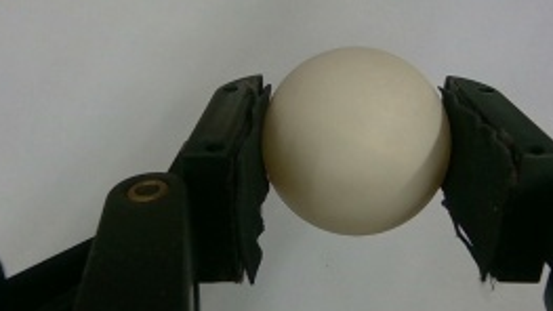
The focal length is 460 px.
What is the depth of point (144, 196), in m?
0.072
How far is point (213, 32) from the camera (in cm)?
25.7
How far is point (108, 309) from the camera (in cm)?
5.0
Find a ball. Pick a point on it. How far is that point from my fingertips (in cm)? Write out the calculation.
Where the fingertips would meet: pixel (350, 129), depth ≈ 11.4 cm
Ball: pixel (356, 133), depth ≈ 8.3 cm
Ahead = object depth - fingertip depth = 8.3 - 11.4 = -3.1 cm
Right of the fingertips ≈ -0.1 cm
Down from the fingertips ≈ -0.1 cm
Total distance = √(ahead² + right² + down²) = √((-3.1)² + (-0.1)² + (-0.1)²) = 3.1 cm
